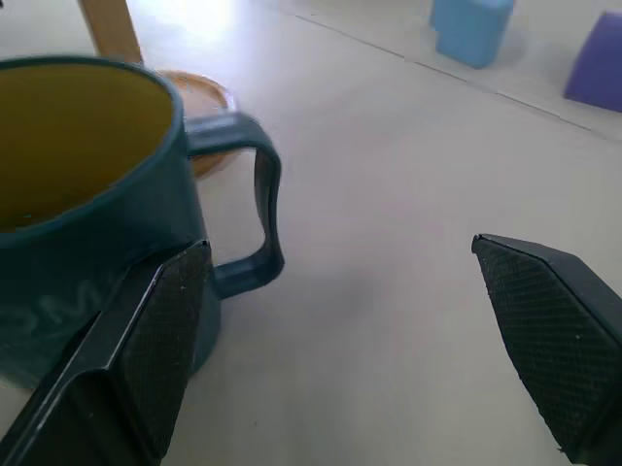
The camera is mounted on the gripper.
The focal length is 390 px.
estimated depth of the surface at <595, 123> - 26.6 centimeters.
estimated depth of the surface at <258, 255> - 14.4 centimeters.
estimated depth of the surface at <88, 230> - 7.5 centimeters.
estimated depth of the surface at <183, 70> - 31.5 centimeters.
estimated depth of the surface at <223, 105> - 26.6 centimeters.
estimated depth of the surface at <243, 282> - 13.9 centimeters.
